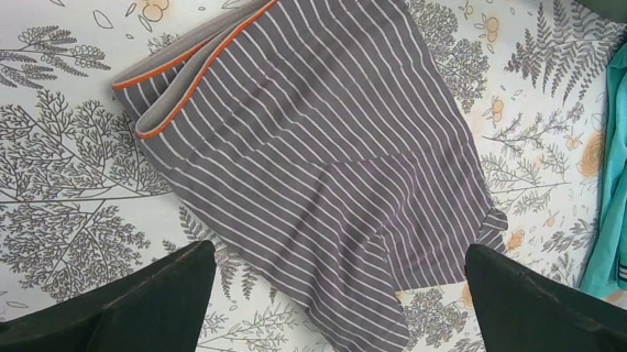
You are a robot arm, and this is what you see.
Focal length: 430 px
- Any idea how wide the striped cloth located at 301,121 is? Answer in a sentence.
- From the image, the width of the striped cloth located at 301,121 is estimated at 170 millimetres.
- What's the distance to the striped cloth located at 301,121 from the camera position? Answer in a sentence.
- The striped cloth located at 301,121 sits 238 millimetres from the camera.
